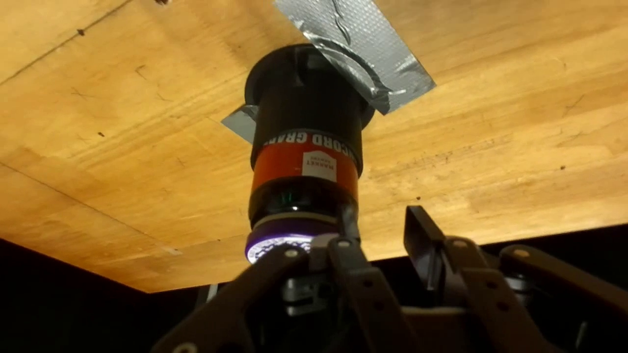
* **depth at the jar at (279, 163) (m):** 0.217
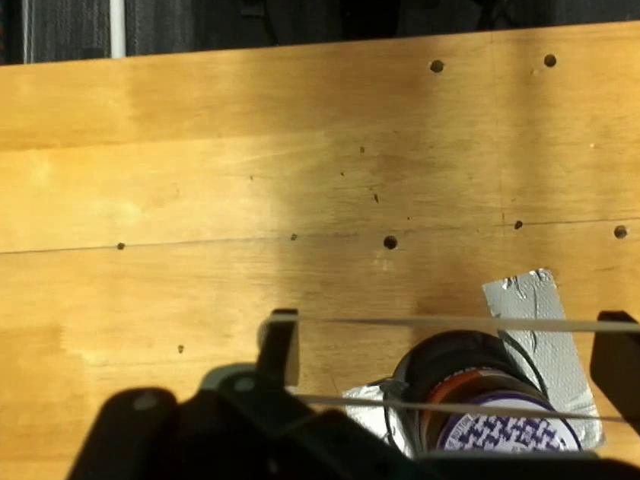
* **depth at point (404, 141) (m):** 0.404
